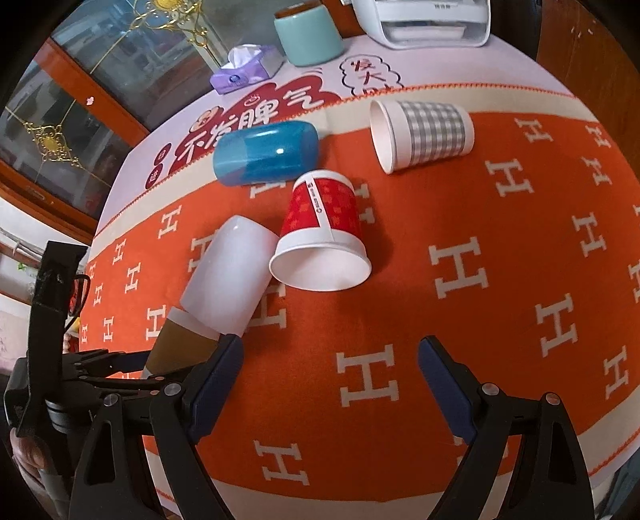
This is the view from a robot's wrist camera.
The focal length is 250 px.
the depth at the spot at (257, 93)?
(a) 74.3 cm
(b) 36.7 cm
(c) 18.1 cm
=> b
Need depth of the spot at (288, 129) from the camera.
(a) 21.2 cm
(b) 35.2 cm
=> a
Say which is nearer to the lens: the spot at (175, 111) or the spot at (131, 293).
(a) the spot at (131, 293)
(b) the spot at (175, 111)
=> a
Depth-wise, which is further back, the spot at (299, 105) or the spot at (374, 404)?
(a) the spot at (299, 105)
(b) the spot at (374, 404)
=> a
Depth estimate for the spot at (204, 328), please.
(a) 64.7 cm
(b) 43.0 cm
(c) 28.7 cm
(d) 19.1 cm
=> d
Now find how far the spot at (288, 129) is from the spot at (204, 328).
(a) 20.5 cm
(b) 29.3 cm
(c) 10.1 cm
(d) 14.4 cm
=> a
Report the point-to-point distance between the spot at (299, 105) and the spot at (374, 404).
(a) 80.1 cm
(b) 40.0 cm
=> b
